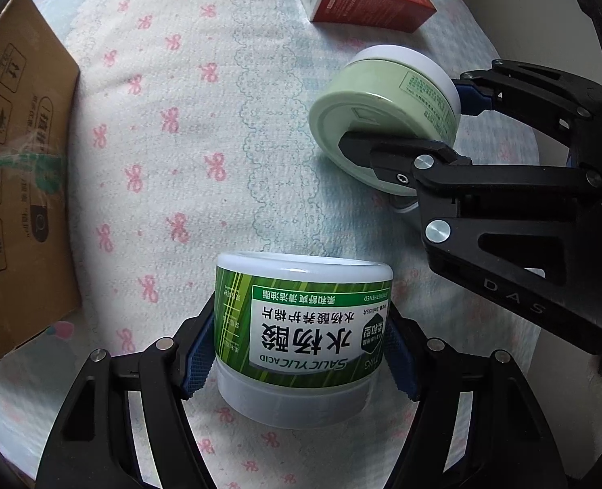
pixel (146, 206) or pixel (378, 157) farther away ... Pixel (146, 206)
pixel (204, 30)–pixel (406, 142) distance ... 14.7 centimetres
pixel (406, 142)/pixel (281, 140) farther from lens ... Pixel (281, 140)
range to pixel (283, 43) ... 12.2 centimetres
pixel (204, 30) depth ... 10.7 centimetres
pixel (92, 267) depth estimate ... 10.5 centimetres
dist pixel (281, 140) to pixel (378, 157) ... 6.2 centimetres
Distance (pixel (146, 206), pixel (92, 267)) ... 5.1 centimetres
